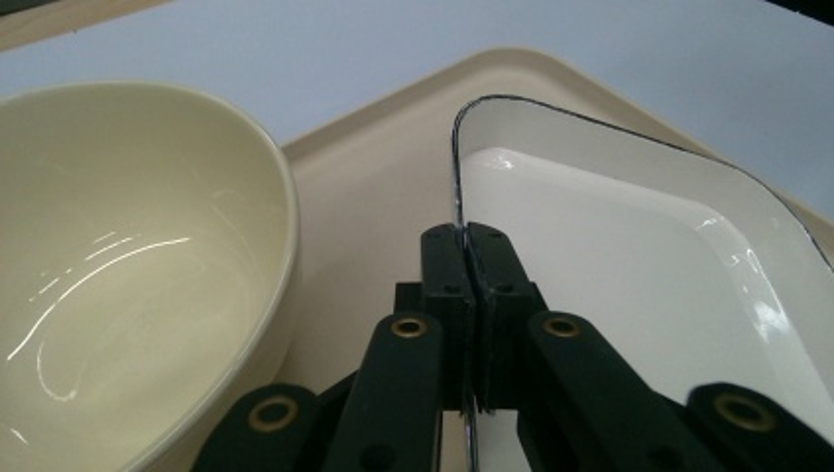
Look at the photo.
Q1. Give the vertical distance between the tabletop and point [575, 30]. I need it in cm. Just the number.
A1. 0.0

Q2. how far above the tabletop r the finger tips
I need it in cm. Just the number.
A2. 5.4

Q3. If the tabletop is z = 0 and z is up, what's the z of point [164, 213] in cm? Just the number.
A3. 1.8

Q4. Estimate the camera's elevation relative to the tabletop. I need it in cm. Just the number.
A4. 14.9

